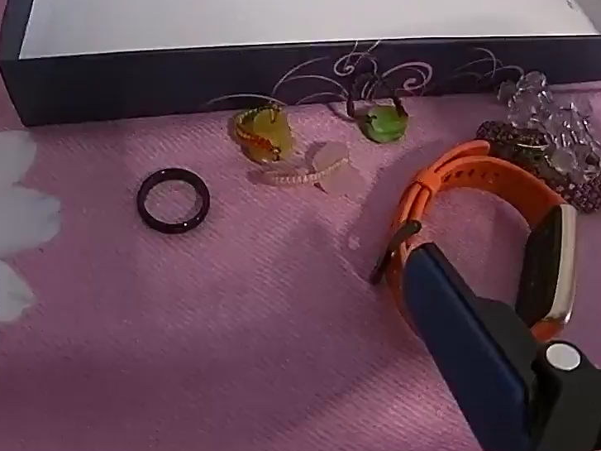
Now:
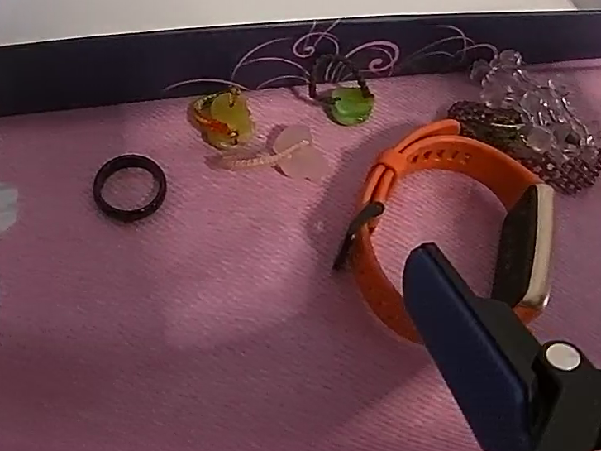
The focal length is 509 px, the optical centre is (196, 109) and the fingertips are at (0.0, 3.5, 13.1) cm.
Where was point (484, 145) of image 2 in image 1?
[511, 165]
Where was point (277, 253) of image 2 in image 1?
[316, 268]
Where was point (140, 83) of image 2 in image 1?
[182, 97]
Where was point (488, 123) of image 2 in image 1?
[514, 143]
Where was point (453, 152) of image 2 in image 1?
[482, 172]
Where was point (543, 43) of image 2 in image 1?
[566, 65]
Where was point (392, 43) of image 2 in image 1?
[426, 64]
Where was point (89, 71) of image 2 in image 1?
[131, 84]
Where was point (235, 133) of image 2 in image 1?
[277, 149]
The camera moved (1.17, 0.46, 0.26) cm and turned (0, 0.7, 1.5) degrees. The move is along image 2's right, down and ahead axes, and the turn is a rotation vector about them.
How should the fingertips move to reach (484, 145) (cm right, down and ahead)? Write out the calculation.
Same point in image 1: (511, 165)
Lens distortion: too large to triangulate
Depth by eye ≈ 14.1 cm
Right of the camera ≈ 9.0 cm
Down from the camera ≈ 1.1 cm
From the fingertips = (right, down, depth) − fingertips = (9.0, 1.1, 14.1) − (0.0, 3.5, 13.1) = (9.0, -2.4, 1.0) cm
Would closing now pinch that exact spot? no
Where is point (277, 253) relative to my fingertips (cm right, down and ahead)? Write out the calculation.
Same point in image 1: (316, 268)
Lens distortion: too large to triangulate
Depth by eye ≈ 13.7 cm
Right of the camera = (x − centre x) × depth ÷ focal length = (277 − 196) × 13.7 ÷ 509 = 2.2 cm
Down from the camera = (y − centre y) × depth ÷ focal length = (253 − 109) × 13.7 ÷ 509 = 3.9 cm
From the fingertips = (right, down, depth) − fingertips = (2.2, 3.9, 13.7) − (0.0, 3.5, 13.1) = (2.2, 0.4, 0.6) cm
Would closing now pinch that exact spot? maybe
